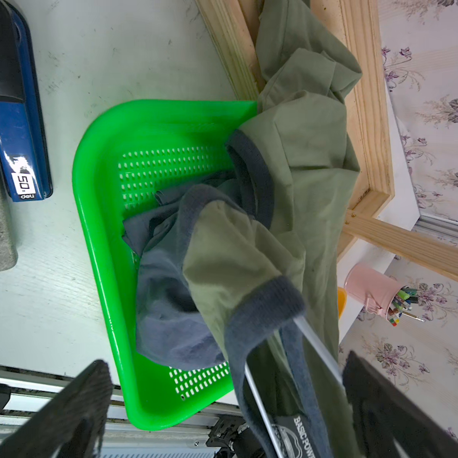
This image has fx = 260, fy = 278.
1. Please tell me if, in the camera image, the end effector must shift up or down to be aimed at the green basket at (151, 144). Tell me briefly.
Go up to aim at the green basket.
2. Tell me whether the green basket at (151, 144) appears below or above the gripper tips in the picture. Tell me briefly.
The green basket at (151, 144) appears above the gripper tips in the picture.
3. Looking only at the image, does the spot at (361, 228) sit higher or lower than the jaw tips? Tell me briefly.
The spot at (361, 228) is higher in the image.
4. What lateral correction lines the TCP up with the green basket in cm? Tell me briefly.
Approximately 9.4 cm left.
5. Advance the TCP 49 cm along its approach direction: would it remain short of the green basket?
No.
